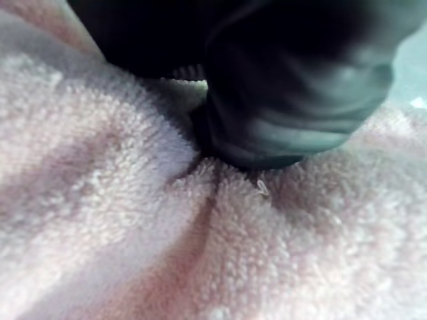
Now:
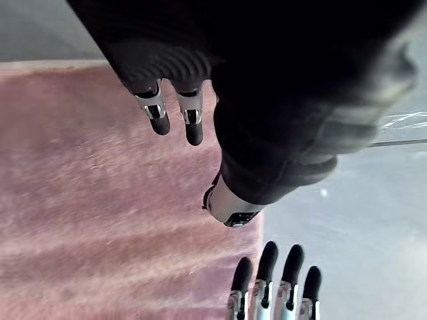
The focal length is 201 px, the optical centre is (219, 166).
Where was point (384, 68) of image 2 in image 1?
moved
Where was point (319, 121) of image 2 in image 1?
on the gripper
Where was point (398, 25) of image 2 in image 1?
on the gripper
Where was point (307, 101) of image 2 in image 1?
on the gripper
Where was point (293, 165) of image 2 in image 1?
on the gripper
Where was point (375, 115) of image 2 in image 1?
moved
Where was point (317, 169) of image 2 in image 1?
on the gripper
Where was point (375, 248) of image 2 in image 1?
out of view
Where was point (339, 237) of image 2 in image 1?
out of view
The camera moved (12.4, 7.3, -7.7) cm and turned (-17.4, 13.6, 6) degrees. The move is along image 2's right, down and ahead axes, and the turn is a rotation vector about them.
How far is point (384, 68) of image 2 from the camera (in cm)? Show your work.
In image 1: it moved, so can't triangulate
Estimated depth ≈ 4.7 cm
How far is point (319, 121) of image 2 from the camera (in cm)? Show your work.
In image 1: it moves with the camera, so can't triangulate
Estimated depth ≈ 5.5 cm
